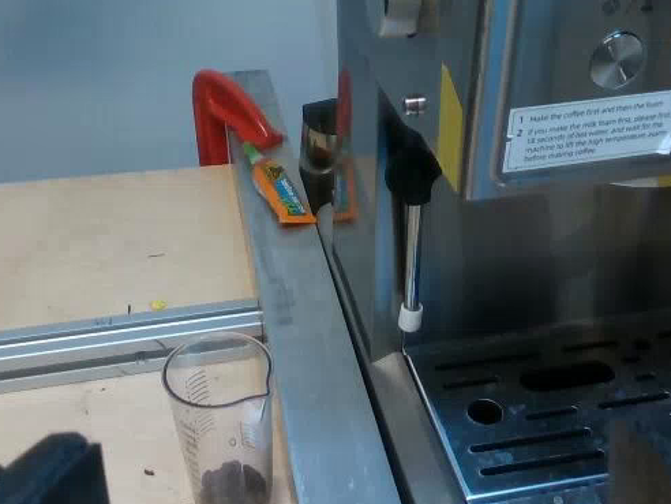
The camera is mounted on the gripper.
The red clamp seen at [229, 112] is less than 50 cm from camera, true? no
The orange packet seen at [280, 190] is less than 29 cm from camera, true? no
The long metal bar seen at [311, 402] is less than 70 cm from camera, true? yes
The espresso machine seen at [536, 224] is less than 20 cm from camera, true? no
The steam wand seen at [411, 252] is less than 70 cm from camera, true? yes
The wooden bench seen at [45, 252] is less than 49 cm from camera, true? no
